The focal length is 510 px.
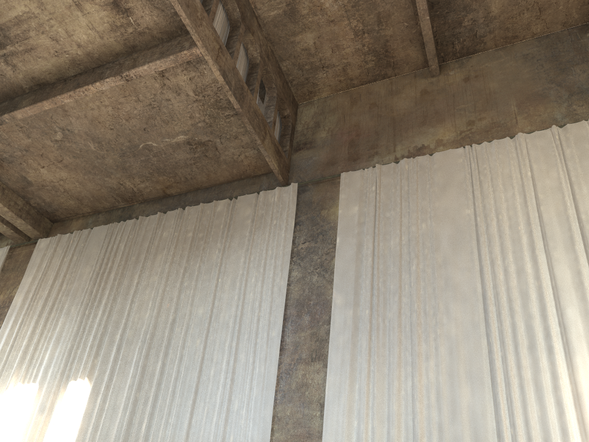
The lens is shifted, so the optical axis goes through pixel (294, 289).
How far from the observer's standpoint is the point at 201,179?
1216 cm

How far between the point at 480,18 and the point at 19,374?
1257 cm

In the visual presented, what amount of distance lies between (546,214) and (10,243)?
13890mm

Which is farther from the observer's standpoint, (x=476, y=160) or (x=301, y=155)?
(x=301, y=155)

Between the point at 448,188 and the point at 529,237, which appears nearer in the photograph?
the point at 529,237

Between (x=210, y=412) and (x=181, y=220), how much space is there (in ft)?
16.2

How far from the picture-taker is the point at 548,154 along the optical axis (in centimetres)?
889

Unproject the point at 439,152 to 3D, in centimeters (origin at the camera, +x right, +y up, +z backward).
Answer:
(284, 267, -987)

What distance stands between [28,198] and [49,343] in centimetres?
441

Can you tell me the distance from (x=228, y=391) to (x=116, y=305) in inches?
157

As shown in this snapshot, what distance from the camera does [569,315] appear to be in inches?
288

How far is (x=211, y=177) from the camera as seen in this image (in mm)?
12081

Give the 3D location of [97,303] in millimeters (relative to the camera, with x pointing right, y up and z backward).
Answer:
(-4484, -310, -11505)

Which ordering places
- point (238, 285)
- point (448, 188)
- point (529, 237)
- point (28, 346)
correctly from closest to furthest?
point (529, 237)
point (448, 188)
point (238, 285)
point (28, 346)

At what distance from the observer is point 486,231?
860 cm

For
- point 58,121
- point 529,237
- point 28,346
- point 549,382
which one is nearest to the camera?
point 549,382

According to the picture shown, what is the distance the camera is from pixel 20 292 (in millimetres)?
12904

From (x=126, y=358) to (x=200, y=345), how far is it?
1719 mm

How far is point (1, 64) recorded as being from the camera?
32.4 ft

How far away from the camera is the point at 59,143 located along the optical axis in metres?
11.6

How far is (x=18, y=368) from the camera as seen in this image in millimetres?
11423

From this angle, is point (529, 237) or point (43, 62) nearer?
point (529, 237)

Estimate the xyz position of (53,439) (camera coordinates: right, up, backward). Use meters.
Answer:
(-4.74, -2.96, -9.94)
